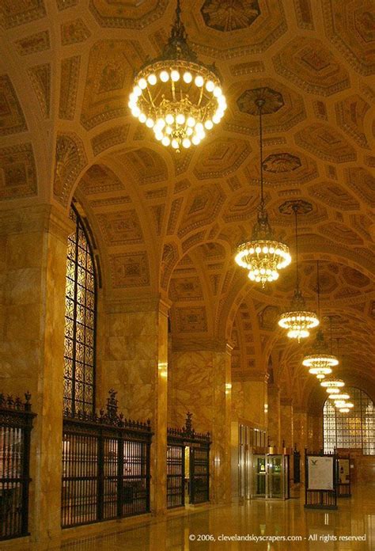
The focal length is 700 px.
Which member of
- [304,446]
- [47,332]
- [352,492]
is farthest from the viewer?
[304,446]

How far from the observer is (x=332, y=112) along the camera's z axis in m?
12.0

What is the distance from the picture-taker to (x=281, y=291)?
2358cm

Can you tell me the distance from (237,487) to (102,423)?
9103 millimetres

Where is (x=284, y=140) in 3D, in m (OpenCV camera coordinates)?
(1.87, -2.60, 13.51)

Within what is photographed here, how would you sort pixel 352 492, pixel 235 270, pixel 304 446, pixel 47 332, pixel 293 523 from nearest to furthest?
pixel 47 332
pixel 293 523
pixel 235 270
pixel 352 492
pixel 304 446

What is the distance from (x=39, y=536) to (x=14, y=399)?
1.84m

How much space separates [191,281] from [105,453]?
7421 millimetres

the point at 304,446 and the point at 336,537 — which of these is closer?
the point at 336,537

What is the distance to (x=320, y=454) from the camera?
685 inches

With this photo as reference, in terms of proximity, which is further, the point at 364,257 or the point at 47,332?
the point at 364,257

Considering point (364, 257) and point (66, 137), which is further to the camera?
point (364, 257)

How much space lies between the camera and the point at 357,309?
25.0m

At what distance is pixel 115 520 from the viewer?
40.2ft

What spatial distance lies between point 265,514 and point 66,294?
638cm

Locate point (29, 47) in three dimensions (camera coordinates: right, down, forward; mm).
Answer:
(-2120, -3055, 9406)

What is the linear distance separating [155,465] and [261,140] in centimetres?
682

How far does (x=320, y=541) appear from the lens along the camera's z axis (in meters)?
10.1

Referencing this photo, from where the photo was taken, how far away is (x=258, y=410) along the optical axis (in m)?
24.4

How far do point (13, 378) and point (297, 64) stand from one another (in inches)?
252

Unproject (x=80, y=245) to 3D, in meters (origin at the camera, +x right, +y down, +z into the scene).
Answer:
(-2.26, -0.62, 14.73)

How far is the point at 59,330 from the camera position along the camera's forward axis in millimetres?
10406

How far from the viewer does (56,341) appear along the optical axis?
1026 centimetres
